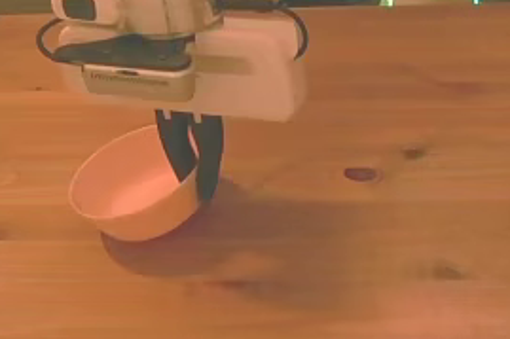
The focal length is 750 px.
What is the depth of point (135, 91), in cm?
60.1
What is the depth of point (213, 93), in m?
0.58
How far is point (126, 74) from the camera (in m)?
0.60
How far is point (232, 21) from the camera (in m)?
0.55
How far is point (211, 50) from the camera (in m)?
0.56
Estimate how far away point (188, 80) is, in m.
0.58
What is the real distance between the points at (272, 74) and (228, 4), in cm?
6.1
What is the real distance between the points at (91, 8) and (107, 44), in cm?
4.4
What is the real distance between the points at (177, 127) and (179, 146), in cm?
1.9
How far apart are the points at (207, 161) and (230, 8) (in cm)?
14.2
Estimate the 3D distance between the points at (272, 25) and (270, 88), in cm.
4.7
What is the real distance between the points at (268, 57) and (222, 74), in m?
0.04
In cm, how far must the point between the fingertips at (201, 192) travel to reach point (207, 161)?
4.3
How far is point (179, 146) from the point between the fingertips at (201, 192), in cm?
5.4
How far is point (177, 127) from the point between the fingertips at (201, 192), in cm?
7.2
